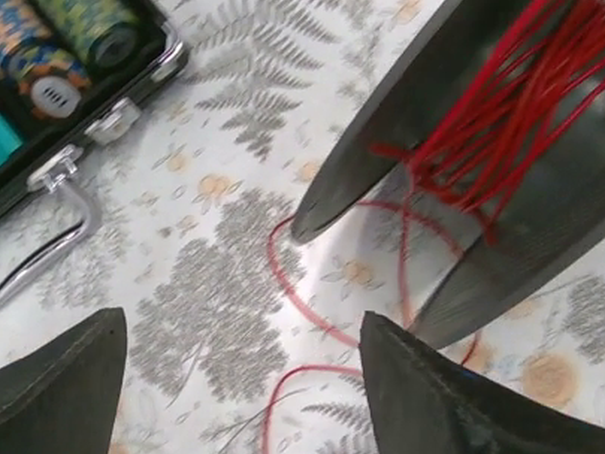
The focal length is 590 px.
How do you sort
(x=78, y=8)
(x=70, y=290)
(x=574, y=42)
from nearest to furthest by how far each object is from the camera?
(x=574, y=42)
(x=78, y=8)
(x=70, y=290)

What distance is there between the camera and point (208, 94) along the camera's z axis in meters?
0.35

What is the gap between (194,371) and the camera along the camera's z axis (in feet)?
1.07

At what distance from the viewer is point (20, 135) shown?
0.33m

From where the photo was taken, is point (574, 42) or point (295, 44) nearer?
point (574, 42)

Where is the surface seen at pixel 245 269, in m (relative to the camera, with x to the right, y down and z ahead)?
(-0.033, 0.025, 0.334)

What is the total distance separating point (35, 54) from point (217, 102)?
10.4 centimetres

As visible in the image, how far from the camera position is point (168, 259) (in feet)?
1.10

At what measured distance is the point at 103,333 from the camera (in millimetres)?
125

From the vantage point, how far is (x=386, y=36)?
34.8 cm

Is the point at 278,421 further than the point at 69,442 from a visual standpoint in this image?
Yes

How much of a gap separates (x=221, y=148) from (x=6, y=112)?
0.13 metres

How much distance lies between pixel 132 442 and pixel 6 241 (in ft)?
0.47

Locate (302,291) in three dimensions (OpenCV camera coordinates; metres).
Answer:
(0.000, 0.037, 0.331)

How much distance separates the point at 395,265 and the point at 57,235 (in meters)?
0.20

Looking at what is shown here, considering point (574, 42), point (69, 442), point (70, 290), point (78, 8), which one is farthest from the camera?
point (70, 290)

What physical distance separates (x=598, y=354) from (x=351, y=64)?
0.21 m

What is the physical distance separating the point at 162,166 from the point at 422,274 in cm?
16.2

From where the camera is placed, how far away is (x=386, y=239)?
1.091 feet

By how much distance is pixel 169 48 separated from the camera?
31.6 centimetres

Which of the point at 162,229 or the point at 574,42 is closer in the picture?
the point at 574,42

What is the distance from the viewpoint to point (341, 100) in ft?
1.13

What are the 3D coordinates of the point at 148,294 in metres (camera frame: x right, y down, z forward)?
(-0.090, 0.040, 0.334)
